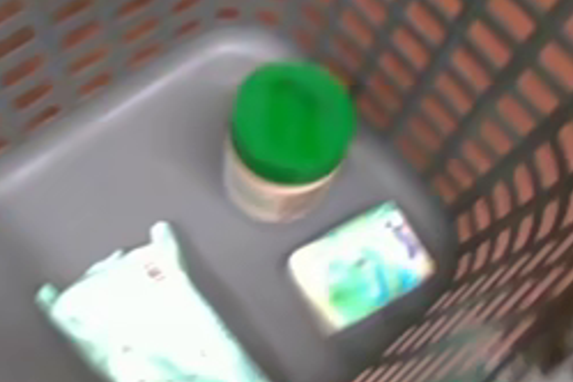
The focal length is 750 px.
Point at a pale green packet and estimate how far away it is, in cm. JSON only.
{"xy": [153, 339], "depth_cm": 40.2}
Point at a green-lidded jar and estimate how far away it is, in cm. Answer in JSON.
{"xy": [291, 132], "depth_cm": 39.5}
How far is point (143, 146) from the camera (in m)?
0.46
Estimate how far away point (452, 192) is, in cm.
46.0
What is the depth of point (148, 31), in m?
0.45
